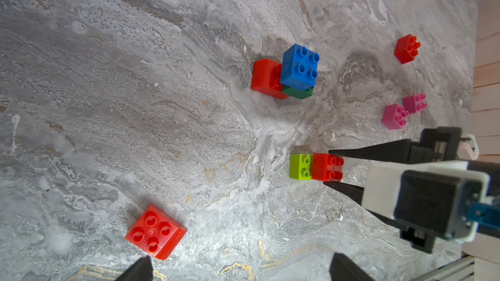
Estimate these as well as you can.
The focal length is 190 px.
Taking the blue brick seen at (300, 60) as reference, the pink brick seen at (394, 116) appears on the right side in the photo.
In image terms, the vertical direction the blue brick seen at (300, 60) must move to reach the pink brick seen at (394, 116) is down.
the depth move for the blue brick seen at (300, 60) to reach the pink brick seen at (394, 116), relative to the camera, is farther
